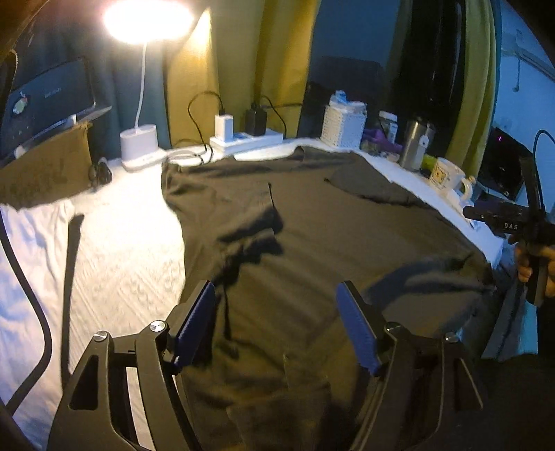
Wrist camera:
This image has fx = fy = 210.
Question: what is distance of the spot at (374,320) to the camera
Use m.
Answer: Approximately 0.077 m

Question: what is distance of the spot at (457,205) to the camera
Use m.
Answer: Approximately 0.387 m

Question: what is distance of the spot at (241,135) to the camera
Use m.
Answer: Approximately 0.491 m

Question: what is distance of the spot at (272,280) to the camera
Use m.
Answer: Approximately 0.215 m

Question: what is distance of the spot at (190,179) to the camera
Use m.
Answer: Approximately 0.308 m

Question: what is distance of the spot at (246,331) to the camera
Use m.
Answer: Approximately 0.171 m

